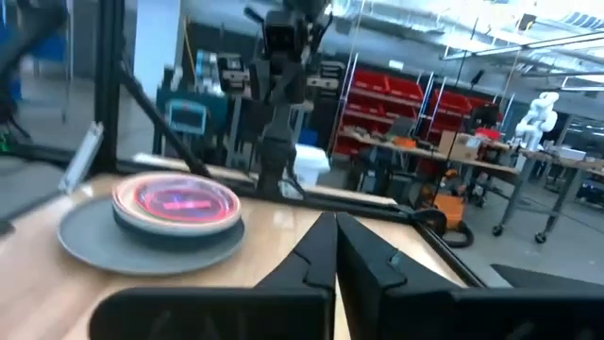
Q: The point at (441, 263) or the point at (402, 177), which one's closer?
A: The point at (441, 263).
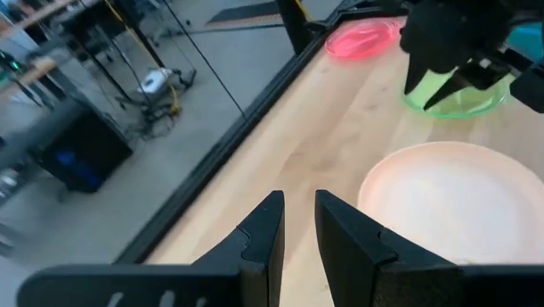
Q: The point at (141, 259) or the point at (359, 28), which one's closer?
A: The point at (141, 259).
